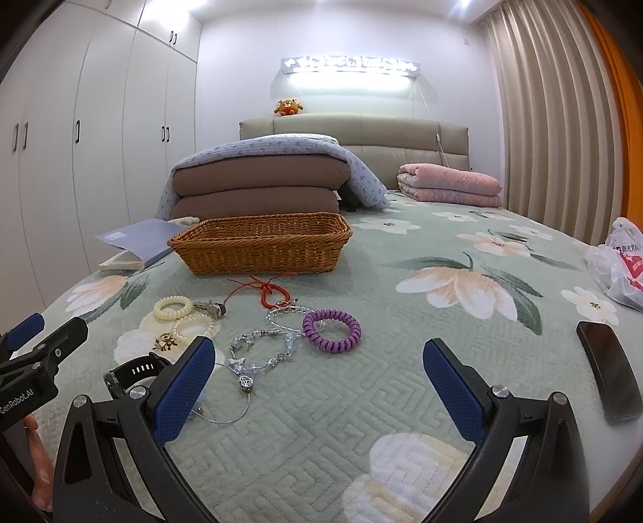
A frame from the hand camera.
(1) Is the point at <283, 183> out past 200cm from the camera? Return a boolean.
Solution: false
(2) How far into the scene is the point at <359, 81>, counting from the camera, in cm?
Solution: 162.2cm
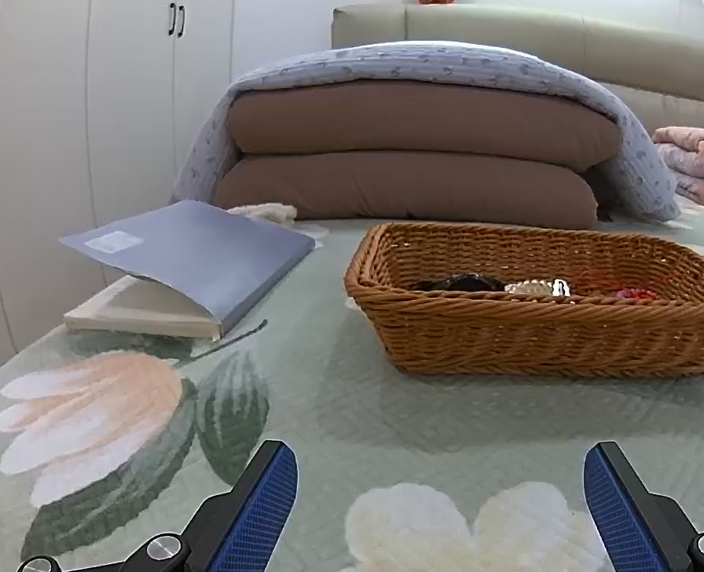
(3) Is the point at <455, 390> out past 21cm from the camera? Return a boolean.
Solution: true
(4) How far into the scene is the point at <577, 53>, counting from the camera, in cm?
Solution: 151.0cm
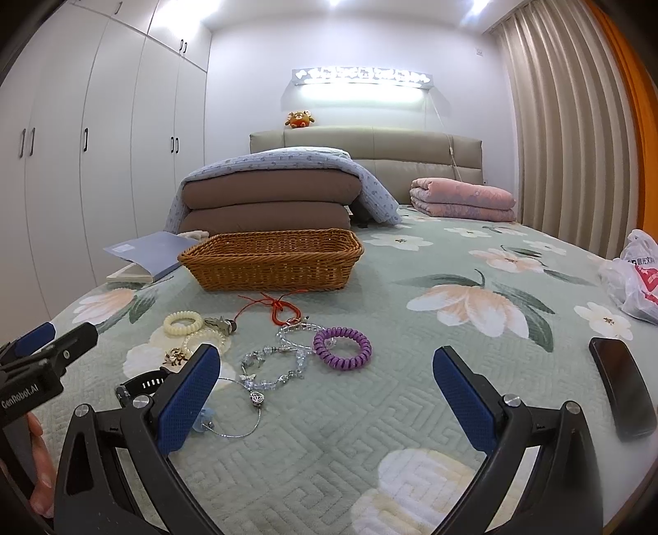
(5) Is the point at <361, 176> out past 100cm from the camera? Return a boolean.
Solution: false
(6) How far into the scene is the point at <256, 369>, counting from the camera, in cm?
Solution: 21.5cm
